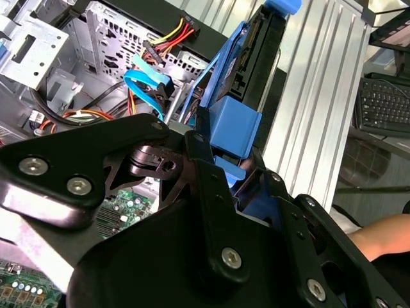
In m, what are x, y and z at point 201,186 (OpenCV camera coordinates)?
(-0.001, 0.011, 0.084)

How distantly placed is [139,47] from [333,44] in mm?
483

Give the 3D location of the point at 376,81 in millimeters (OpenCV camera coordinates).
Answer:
(479, -197, 696)

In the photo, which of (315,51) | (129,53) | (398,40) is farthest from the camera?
(398,40)

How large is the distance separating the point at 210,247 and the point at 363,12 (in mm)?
774

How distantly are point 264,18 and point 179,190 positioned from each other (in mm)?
134

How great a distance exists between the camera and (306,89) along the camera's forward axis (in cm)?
52.8

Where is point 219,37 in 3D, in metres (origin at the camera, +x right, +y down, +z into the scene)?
(0.017, -0.125, 0.271)

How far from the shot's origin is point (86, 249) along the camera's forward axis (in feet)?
0.211

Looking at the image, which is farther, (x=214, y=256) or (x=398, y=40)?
(x=398, y=40)

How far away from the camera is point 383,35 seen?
599mm

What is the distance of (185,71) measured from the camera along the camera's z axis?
282mm

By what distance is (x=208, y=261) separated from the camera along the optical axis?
6.1cm

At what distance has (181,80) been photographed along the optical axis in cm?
30.7

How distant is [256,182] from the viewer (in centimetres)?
12.3

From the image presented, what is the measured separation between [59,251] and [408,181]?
7.354 ft

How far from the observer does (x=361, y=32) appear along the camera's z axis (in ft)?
1.994

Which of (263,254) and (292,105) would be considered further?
(292,105)

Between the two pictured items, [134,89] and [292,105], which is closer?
[134,89]

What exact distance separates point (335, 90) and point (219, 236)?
582 millimetres

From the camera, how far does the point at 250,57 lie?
6.26 inches

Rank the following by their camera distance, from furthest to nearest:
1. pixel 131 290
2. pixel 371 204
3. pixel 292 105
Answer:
1. pixel 371 204
2. pixel 292 105
3. pixel 131 290

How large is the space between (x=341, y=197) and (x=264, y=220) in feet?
5.587
